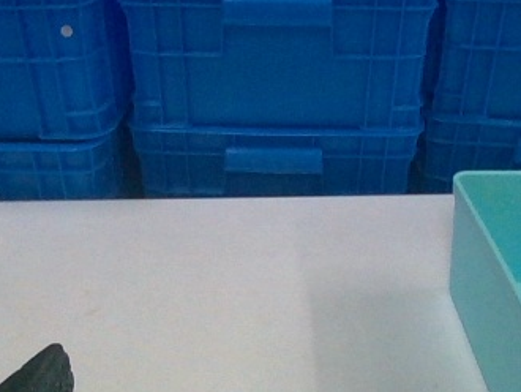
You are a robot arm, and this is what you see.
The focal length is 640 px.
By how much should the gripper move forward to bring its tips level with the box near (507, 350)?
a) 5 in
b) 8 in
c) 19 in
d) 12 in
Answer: b
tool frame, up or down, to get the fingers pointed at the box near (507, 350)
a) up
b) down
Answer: b
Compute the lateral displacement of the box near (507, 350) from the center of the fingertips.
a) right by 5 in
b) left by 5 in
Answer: a
